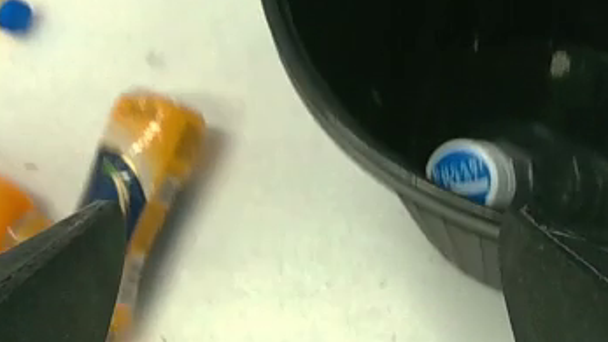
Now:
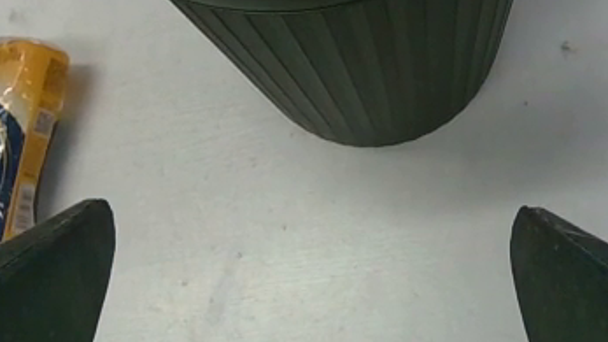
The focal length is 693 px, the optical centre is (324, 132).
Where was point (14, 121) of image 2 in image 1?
[138, 185]
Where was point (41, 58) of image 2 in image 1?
[176, 121]
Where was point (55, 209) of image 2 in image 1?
[160, 280]
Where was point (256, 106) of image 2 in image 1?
[396, 217]
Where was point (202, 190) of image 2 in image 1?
[321, 298]
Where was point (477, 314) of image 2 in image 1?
out of view
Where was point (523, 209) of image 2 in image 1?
on the gripper
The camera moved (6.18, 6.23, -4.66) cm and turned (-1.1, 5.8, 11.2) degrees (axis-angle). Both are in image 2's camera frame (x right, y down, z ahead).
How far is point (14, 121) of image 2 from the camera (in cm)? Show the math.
Match in image 1: (138, 185)
Lens distortion: small
With the camera's turn undone = (138, 185) rotated by (1.1, -5.8, -11.2) degrees = (74, 216)
Disparity in y = 216 - 121 = 95 px
Pixels from centre = 216 - 132 = 84 px
Depth = (focal length × move down - pixels from centre × move ahead) / disparity = (693 × 6.23 - 84 × (-4.66)) / 95 = (4317.39 - (-391.44)) / 95 = 4708.83 / 95 = 49.6 cm
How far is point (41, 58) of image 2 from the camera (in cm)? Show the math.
Match in image 1: (176, 121)
Lens distortion: small
With the camera's turn undone = (176, 121) rotated by (1.1, -5.8, -11.2) degrees = (101, 144)
Disparity in y = 144 - 58 = 86 px
Pixels from centre = 144 - 132 = 12 px
Depth = (focal length × move down - pixels from centre × move ahead) / disparity = (693 × 6.23 - 12 × (-4.66)) / 86 = (4317.39 - (-55.92)) / 86 = 4373.31 / 86 = 50.9 cm
